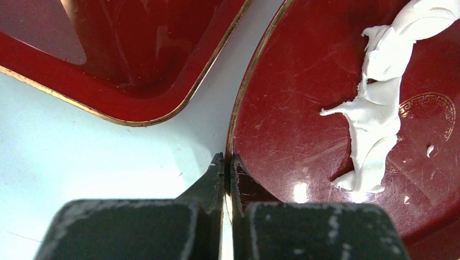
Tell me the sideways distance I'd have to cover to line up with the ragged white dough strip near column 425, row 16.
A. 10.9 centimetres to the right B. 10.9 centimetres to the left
A
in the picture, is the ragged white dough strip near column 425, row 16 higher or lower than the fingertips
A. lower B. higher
B
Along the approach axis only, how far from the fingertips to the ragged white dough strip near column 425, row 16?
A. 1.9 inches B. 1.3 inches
A
